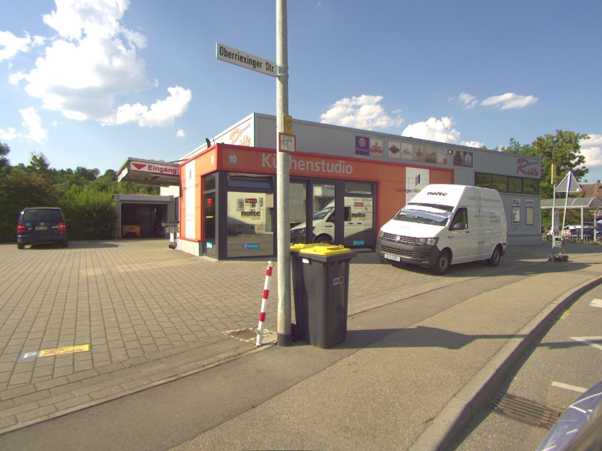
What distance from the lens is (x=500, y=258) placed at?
12.4 metres

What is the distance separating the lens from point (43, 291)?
6173mm

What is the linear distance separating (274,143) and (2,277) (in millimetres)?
8372

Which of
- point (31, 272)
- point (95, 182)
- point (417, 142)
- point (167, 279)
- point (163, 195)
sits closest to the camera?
point (167, 279)

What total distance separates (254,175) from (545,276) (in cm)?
815

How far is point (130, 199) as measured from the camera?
2154cm

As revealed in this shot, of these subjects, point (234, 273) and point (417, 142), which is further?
point (417, 142)

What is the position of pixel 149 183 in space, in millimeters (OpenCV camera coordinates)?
(-7705, -2031, 18567)

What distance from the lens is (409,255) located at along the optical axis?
392 inches

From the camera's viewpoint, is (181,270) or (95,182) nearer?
(181,270)

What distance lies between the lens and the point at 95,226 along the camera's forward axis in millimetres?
19855

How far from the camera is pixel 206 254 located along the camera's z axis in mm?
11342

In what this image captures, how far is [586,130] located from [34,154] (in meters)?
56.6

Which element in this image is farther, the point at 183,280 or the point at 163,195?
the point at 163,195

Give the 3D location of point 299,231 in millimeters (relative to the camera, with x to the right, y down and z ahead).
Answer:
(-58, 198, 13095)

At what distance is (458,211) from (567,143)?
149 ft

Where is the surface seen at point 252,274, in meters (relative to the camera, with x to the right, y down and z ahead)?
(-1.09, 1.05, 8.32)

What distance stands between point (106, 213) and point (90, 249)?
730 cm

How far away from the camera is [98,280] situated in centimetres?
720

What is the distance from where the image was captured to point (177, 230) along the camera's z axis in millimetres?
14468

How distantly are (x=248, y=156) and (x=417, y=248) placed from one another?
5.20 m

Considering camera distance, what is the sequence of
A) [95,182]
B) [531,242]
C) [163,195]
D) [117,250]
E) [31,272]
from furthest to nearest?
[95,182]
[163,195]
[531,242]
[117,250]
[31,272]

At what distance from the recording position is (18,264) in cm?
962
